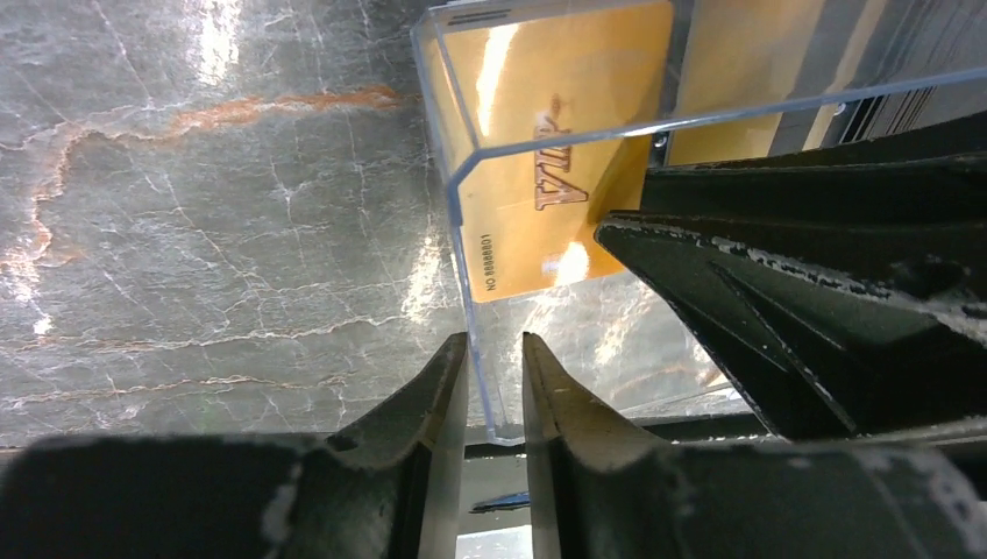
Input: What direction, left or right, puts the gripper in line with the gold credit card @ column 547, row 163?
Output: right
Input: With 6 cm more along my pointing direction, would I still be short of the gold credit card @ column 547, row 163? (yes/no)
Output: no
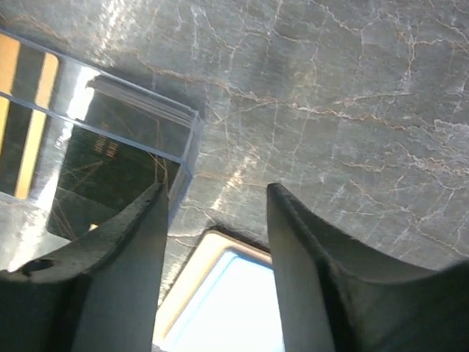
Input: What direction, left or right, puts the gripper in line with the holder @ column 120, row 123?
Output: left
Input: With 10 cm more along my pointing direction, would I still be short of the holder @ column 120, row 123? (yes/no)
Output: no
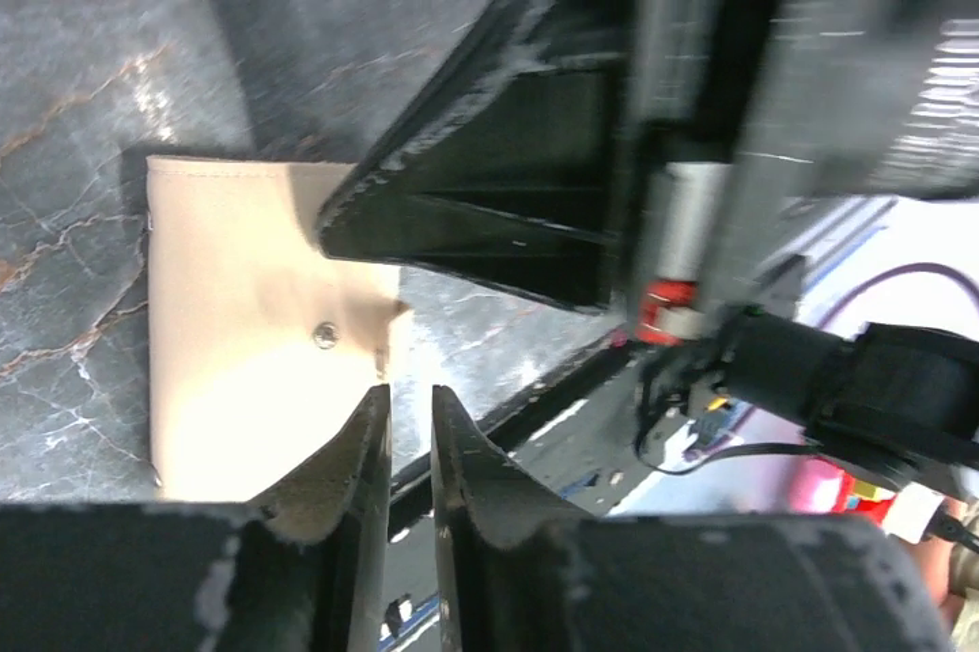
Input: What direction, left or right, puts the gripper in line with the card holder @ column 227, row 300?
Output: left
